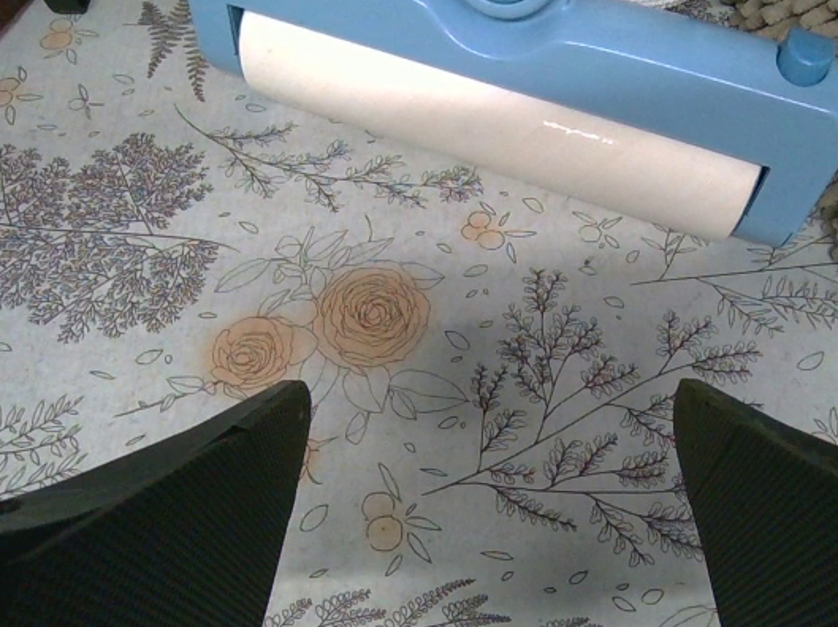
Distance from the claw tips to the blue plastic lint roller seen at (521, 76) is estimated at 10 centimetres.
